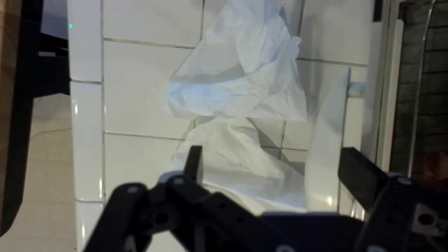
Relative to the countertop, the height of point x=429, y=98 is 64 millimeters.
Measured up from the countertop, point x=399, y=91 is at 56 millimeters.
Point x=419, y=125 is 64 millimeters above the countertop.
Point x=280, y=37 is 35 millimeters above the countertop.
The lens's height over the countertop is 312 millimeters.
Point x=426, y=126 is 63 millimeters above the countertop.
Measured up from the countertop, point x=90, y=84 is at 0 millimeters.
